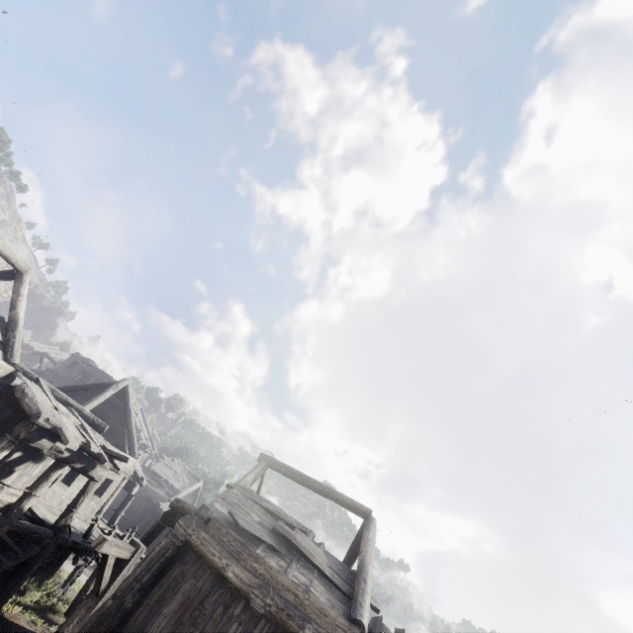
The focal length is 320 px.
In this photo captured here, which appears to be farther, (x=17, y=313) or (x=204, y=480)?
(x=204, y=480)

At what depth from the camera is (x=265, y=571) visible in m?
7.70

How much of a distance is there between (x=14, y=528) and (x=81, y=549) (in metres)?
3.84

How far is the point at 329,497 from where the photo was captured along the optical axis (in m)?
12.6

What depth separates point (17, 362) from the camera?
10570 mm

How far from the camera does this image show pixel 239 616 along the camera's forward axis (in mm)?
7145

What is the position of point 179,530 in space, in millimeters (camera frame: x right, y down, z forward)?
(-3479, 5439, 8039)

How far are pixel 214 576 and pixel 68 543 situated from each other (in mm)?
7996

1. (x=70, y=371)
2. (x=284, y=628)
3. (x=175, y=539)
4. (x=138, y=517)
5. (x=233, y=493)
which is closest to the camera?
(x=284, y=628)

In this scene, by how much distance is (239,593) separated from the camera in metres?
7.36

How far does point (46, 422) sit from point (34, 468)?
467 cm

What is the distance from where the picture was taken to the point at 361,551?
32.8 ft

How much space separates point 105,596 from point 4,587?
8499mm

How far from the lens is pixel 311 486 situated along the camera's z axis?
1284cm

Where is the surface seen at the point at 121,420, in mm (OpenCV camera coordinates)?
(-11553, 6171, 18719)

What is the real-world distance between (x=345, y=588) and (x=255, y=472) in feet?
16.7

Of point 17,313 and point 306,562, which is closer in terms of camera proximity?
point 306,562

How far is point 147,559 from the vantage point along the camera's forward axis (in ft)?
24.6

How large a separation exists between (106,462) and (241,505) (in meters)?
5.40

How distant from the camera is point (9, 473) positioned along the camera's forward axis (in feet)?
37.6

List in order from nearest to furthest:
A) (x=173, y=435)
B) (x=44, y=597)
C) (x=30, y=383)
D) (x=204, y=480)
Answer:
1. (x=30, y=383)
2. (x=44, y=597)
3. (x=204, y=480)
4. (x=173, y=435)

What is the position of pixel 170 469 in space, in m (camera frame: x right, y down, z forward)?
(-14.53, 15.22, 31.53)

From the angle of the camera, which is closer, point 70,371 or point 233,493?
point 233,493
